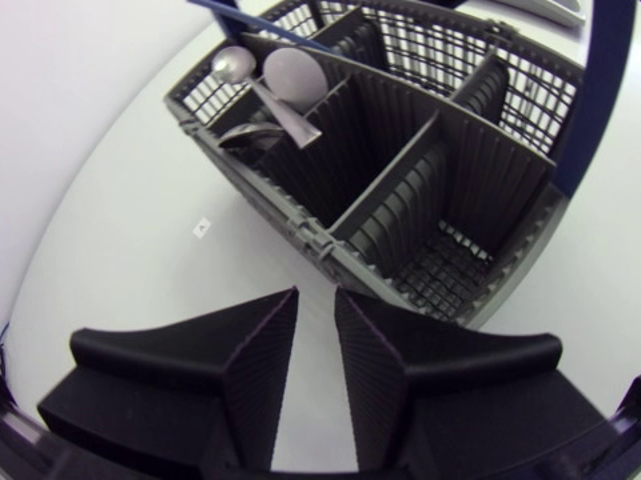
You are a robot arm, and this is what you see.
the surface at (x=489, y=131) depth estimate ... 0.11 m
camera-to-surface at (x=383, y=194) distance ... 0.13 m
distance from camera to the surface at (x=116, y=182) ... 0.35 m
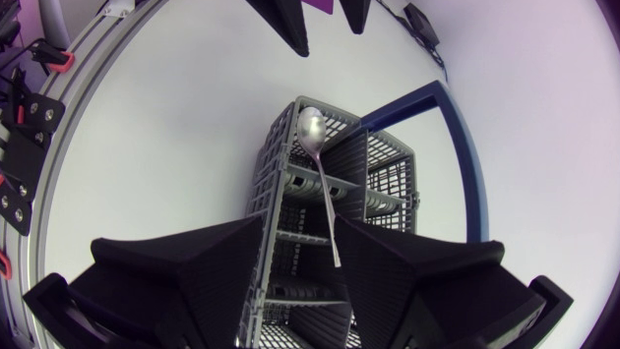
the surface at (x=167, y=110) depth estimate ... 0.23 m
camera-to-surface at (x=238, y=20) distance ... 0.31 m
distance from camera to the surface at (x=337, y=38) ... 0.42 m
